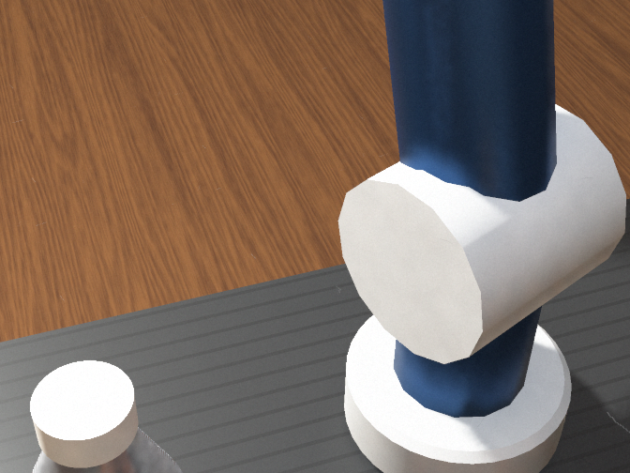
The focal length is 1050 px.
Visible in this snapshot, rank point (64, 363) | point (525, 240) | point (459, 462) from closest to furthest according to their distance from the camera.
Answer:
1. point (525, 240)
2. point (459, 462)
3. point (64, 363)

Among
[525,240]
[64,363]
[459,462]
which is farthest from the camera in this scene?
[64,363]

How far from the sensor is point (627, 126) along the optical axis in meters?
1.927

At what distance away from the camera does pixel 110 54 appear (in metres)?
2.077

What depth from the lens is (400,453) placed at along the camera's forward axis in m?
0.483

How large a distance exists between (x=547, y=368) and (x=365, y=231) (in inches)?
5.28

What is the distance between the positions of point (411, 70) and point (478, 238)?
0.068 metres

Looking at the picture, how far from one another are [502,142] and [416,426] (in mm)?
152

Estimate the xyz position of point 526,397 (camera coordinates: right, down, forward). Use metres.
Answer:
(0.100, 0.076, 0.497)

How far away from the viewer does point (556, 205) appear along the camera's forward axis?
16.49 inches

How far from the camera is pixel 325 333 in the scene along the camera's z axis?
57.3 centimetres

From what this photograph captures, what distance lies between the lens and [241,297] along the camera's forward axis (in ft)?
1.944

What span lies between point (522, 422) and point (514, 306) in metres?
0.094

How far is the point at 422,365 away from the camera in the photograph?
1.563 feet

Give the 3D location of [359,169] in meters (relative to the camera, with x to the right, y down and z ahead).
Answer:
(0.077, -0.116, 1.816)

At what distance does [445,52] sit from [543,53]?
3.9 cm

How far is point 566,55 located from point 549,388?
1.708 meters

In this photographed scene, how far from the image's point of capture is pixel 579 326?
22.85 inches

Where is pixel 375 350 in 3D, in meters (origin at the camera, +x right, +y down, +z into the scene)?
(0.030, 0.056, 0.517)

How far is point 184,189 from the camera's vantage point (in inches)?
69.59

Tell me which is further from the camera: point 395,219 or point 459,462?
point 459,462

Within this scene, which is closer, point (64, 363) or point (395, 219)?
point (395, 219)
